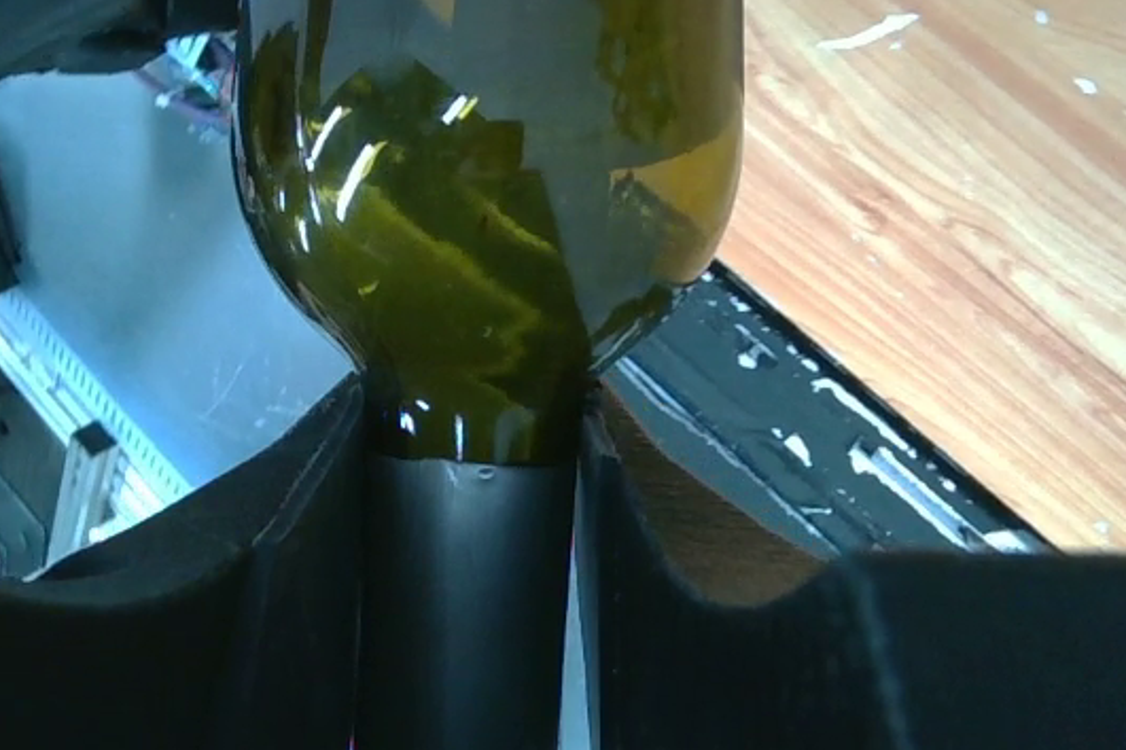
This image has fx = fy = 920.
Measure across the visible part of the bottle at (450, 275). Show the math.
Actual span ≈ 5.7 cm
Endpoints: (276, 275), (696, 275)
Span in pixels = 696 − 276 = 420 px
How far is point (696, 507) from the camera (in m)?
0.088
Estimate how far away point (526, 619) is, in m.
0.119
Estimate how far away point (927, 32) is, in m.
0.314
